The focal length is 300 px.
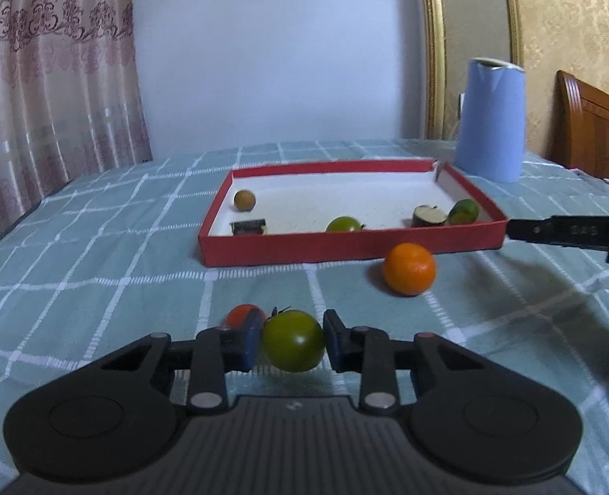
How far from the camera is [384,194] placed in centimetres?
38.7

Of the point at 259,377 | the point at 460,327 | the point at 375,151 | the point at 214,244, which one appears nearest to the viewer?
the point at 259,377

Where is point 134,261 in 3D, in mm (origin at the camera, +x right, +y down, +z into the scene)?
(-178, 15, 275)

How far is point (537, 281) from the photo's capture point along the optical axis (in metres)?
0.226

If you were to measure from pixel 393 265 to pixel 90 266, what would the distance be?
308 millimetres

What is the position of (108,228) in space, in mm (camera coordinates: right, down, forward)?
(-268, -26, 343)

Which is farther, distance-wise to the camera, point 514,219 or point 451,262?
point 451,262

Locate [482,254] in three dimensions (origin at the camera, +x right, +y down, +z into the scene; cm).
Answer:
(18.6, 0.8, 26.9)

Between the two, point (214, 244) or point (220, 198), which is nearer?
point (214, 244)

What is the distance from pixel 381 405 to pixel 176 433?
0.045 metres

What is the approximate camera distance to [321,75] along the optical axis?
995mm

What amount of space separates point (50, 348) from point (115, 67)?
51.53 inches

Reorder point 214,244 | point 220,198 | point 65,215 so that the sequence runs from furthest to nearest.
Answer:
point 65,215, point 220,198, point 214,244

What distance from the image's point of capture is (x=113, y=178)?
560mm

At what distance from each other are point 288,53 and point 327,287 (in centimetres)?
105.6

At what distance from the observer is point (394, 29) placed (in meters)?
0.853

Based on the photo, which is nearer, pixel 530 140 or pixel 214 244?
pixel 214 244

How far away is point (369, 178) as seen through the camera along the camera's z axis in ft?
1.364

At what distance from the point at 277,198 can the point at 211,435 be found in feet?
1.145

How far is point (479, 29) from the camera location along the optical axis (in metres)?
0.710

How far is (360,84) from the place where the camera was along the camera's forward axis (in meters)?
0.997

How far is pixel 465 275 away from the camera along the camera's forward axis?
0.798 ft

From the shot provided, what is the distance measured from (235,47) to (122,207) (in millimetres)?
914
